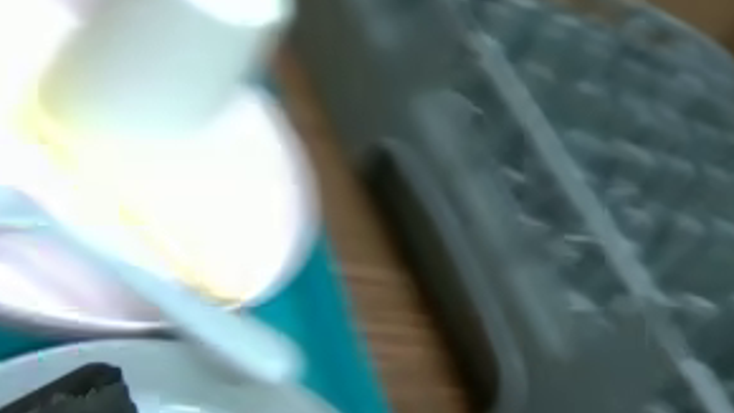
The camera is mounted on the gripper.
The range from the camera to the rack near (651, 216) is 0.52 metres.
Looking through the camera, pixel (115, 277) is about 0.29 metres away.
Looking through the camera, the cup near (183, 16) is about 0.30 metres away.
Measured in 3D, the distance from the cup near (183, 16) to the rack near (651, 216) is 0.34 metres.
Between pixel (580, 135) and pixel (393, 252), the nearer to the camera turns out to be pixel (393, 252).
